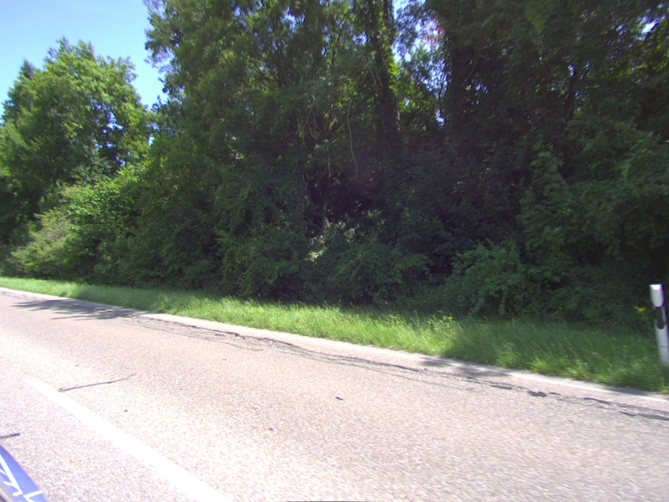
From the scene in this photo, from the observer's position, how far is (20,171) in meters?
31.9

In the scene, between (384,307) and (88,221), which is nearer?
(384,307)

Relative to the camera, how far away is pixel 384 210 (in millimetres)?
15754

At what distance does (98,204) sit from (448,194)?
68.3 feet

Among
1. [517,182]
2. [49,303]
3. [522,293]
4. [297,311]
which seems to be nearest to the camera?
[522,293]

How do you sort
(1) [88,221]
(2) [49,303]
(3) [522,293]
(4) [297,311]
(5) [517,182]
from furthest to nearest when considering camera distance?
(1) [88,221]
(2) [49,303]
(5) [517,182]
(4) [297,311]
(3) [522,293]

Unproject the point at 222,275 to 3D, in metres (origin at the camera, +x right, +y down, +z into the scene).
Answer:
(-4.00, 0.85, 14.84)

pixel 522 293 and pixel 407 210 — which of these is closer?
pixel 522 293

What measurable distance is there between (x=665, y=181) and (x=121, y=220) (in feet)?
79.8

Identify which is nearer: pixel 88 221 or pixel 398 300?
pixel 398 300

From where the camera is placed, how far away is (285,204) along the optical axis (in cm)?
1454

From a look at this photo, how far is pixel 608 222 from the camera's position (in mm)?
7919

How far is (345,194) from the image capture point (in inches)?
835

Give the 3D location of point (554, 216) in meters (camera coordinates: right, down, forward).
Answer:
(5.49, -0.82, 10.45)

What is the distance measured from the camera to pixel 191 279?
57.3ft

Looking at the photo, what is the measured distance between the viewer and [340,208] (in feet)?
65.4

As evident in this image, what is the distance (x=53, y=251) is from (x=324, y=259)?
20.0 meters

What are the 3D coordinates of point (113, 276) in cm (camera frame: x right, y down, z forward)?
(-1156, 131, 2174)

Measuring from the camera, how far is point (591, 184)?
9.19 m

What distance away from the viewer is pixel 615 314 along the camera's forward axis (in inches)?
319

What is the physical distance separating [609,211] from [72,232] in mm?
30593

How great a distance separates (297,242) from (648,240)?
30.8 ft

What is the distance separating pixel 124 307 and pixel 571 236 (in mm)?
12214
